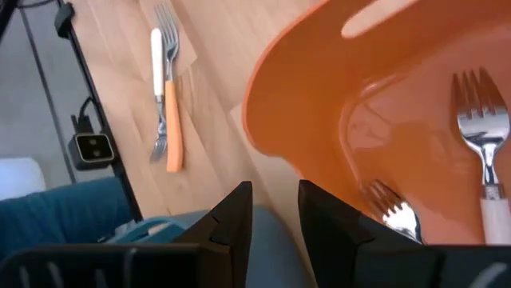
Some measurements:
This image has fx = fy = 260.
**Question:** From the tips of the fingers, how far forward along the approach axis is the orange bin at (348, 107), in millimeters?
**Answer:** 115 mm.

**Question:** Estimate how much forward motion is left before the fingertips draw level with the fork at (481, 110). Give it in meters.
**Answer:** 0.072 m.

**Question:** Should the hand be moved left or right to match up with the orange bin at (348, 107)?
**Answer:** Right.

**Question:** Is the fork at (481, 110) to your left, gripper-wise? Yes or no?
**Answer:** No.

